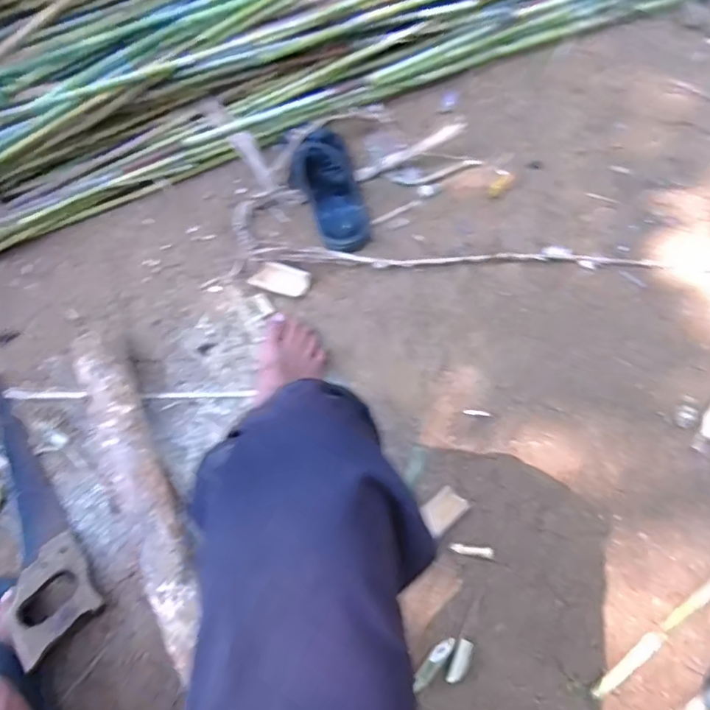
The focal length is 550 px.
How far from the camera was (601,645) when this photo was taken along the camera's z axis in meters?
0.65

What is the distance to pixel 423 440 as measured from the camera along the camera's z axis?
76.5 cm

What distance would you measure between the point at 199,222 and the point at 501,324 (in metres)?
0.53

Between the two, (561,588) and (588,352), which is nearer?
(561,588)

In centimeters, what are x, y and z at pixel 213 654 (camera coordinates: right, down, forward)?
(-7.4, 15.8, 28.9)

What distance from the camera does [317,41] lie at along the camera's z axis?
3.369 feet

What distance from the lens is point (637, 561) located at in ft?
2.26

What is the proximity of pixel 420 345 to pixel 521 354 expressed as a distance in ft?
0.49

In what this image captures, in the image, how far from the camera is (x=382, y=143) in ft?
3.32

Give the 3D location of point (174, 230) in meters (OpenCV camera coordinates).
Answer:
(-0.308, -0.212, 0.940)

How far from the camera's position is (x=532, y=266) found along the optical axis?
87.6 centimetres

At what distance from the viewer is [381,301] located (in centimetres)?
85.5

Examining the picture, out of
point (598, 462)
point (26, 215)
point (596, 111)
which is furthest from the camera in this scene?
point (596, 111)

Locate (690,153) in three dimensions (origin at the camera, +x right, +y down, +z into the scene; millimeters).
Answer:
(599, -360, 983)

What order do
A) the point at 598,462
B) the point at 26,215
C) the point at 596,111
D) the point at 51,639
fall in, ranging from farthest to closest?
1. the point at 596,111
2. the point at 26,215
3. the point at 598,462
4. the point at 51,639

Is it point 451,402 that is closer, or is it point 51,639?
point 51,639

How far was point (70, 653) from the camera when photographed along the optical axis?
66.6 centimetres

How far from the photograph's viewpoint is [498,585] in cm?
68.5

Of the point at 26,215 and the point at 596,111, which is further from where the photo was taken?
the point at 596,111

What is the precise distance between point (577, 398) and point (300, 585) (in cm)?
61.3

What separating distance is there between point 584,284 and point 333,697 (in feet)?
2.42

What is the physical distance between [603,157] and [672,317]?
0.33m

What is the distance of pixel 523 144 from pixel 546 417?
1.690 feet
